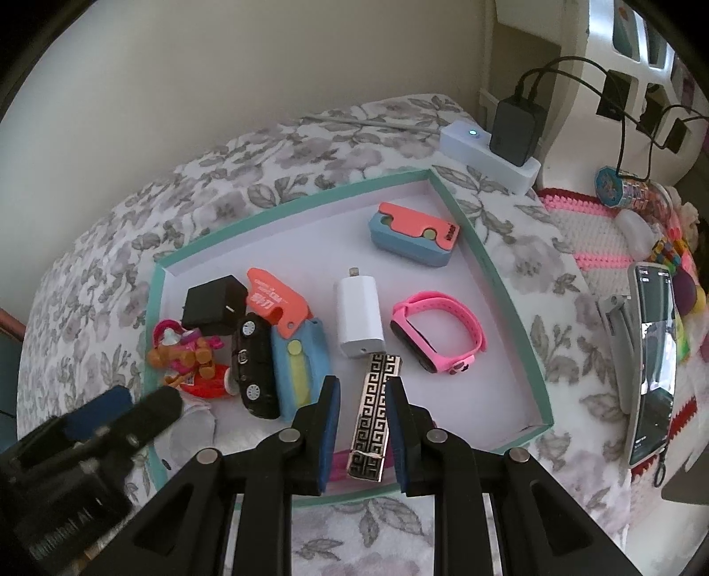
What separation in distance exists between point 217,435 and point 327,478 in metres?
0.154

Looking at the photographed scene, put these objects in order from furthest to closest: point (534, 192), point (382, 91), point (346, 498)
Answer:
point (382, 91), point (534, 192), point (346, 498)

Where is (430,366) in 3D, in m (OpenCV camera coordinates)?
(0.045, 0.035, 0.168)

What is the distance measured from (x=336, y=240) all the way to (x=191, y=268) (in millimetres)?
159

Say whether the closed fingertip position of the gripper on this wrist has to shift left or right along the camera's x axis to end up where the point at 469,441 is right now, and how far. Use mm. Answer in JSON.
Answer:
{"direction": "right", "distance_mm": 73}

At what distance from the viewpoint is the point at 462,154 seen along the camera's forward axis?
252 mm

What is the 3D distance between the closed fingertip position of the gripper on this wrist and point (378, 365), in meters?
0.041

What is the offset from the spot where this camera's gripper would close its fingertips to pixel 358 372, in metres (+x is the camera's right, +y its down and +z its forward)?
(-0.002, 0.005, 0.057)

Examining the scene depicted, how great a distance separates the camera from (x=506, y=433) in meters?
0.154

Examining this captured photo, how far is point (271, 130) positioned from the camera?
1.147ft

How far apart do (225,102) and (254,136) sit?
0.098 meters

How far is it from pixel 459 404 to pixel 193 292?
0.744ft

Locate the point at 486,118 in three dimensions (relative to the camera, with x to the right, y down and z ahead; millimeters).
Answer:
(247, -379, 389)

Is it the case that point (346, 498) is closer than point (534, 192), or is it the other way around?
point (346, 498)

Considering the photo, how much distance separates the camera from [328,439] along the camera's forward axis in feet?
0.279

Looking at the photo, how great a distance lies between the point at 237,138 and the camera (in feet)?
1.191

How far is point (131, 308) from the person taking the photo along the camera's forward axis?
251 mm

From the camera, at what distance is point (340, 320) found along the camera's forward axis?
0.158 m

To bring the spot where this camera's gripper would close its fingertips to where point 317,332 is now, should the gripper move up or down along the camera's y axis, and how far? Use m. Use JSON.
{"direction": "up", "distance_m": 0.023}

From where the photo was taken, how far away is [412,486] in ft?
0.205

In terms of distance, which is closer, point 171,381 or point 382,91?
point 171,381

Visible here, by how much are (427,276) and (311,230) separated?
0.114 meters

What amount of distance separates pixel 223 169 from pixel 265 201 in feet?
0.452

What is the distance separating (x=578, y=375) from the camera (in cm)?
16.0

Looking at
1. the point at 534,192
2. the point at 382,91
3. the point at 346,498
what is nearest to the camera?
the point at 346,498

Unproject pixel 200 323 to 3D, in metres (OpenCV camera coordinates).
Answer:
(-0.124, 0.009, 0.188)

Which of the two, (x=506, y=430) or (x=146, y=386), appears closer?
(x=506, y=430)
